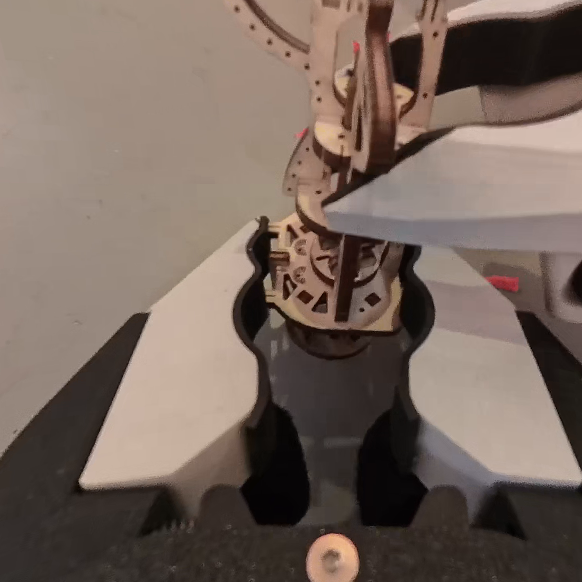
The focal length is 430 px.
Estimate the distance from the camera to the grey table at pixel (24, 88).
approx. 20.9 centimeters
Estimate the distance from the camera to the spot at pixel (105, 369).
approx. 8.6 centimeters
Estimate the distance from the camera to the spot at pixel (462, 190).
approx. 6.7 centimeters
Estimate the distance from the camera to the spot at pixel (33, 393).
approx. 16.7 centimeters
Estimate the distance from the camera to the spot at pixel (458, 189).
approx. 6.7 centimeters
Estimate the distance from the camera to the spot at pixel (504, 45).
approx. 9.0 centimeters
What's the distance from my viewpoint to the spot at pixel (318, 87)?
approx. 8.2 centimeters
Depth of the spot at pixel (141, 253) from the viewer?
approx. 18.5 centimeters
